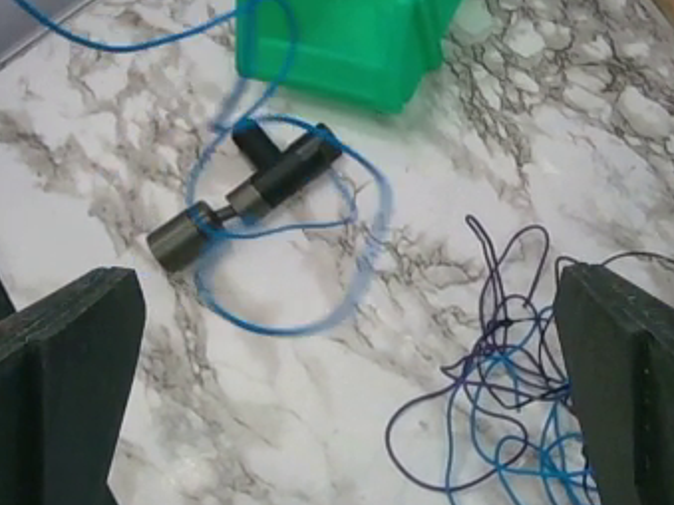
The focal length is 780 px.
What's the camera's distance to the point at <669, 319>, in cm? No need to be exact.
It's about 11 cm away.
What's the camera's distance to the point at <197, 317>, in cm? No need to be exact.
It's about 47 cm away.
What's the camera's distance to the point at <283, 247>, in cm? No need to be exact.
It's about 47 cm away.
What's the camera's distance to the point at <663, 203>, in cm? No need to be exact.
It's about 42 cm away.
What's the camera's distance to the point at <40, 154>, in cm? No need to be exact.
It's about 56 cm away.
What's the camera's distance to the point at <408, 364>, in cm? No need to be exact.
It's about 42 cm away.
